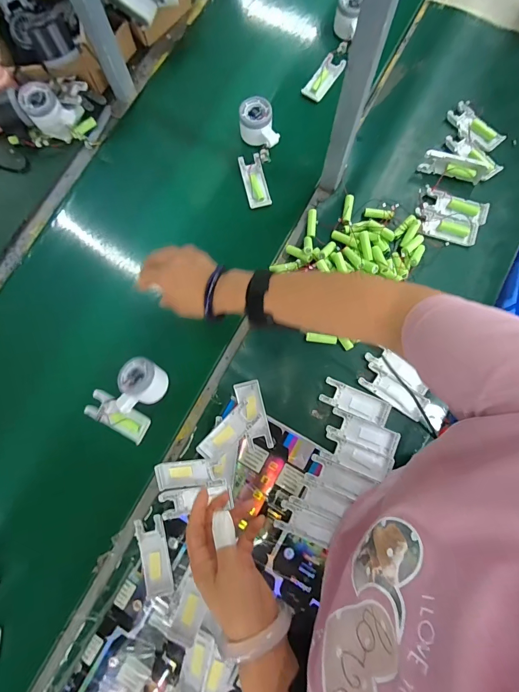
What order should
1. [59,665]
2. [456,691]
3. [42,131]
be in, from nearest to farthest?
[456,691] < [59,665] < [42,131]

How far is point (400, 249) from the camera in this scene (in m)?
0.578

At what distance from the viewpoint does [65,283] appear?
667 millimetres

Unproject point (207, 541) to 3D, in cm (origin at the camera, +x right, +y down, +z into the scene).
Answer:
(-5.5, 20.6, 36.0)

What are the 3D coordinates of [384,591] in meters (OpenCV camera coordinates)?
(0.085, 0.166, 0.233)

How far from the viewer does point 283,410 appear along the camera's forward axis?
0.544 metres

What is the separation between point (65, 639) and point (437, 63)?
3.853 feet

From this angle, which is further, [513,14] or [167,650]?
[513,14]

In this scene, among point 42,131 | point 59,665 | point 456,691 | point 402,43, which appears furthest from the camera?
point 402,43

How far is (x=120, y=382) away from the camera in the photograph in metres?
0.519

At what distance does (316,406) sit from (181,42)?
79.5 centimetres

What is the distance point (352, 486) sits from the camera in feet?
1.688

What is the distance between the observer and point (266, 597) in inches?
13.09

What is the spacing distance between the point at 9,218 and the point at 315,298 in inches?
24.33

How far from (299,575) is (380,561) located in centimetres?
31.8

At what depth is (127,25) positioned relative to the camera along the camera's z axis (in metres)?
0.659

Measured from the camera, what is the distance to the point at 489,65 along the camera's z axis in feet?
2.195

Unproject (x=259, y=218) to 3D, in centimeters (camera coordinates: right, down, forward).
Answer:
(0.1, -23.7, 63.4)

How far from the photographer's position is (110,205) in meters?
0.649

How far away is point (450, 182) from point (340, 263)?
11.14 inches

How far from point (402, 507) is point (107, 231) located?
649 mm

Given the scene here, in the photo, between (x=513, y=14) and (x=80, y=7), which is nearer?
(x=80, y=7)

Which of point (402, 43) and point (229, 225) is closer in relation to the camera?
point (229, 225)
